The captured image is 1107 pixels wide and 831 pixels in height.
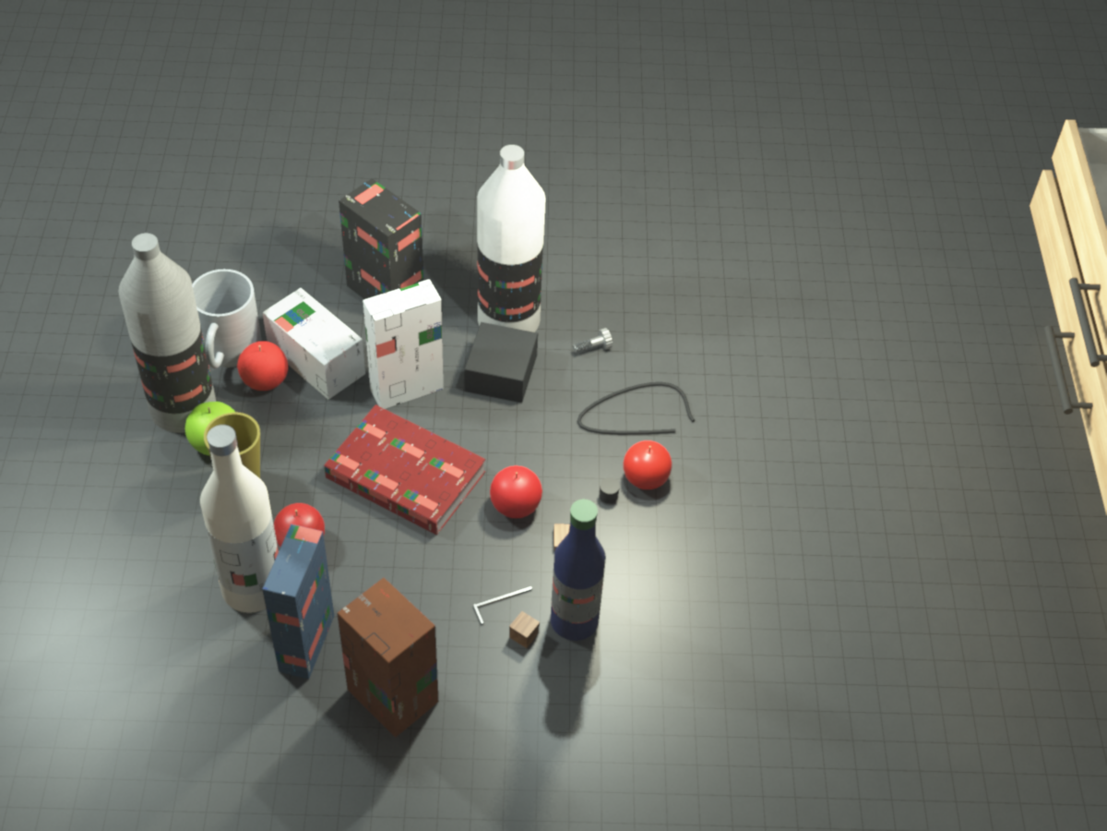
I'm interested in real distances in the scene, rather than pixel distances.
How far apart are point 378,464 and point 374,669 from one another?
1.204ft

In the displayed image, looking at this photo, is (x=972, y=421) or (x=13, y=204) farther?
(x=13, y=204)

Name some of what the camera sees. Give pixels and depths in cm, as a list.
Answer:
- bottle (578, 576): 183.0 cm
- cap (609, 490): 205.2 cm

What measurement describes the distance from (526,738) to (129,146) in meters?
1.17

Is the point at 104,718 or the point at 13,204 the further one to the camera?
the point at 13,204

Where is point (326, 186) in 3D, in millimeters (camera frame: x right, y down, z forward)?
(-343, -346, 2416)

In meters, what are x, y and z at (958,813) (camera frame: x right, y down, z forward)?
(0.459, 0.451, 1.816)

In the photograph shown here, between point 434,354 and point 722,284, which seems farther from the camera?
point 722,284

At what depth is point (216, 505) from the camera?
5.886ft

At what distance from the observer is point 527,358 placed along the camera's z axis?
2153mm

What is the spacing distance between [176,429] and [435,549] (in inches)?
15.42

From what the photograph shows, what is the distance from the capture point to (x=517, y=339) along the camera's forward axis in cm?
217.4

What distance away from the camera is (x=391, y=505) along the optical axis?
6.679 ft

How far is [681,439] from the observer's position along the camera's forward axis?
7.015ft

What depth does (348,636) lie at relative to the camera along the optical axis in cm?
177.0

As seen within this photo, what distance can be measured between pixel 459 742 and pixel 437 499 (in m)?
0.33

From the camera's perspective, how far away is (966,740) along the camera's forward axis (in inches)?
73.75

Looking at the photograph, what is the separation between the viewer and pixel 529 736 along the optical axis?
185.7cm
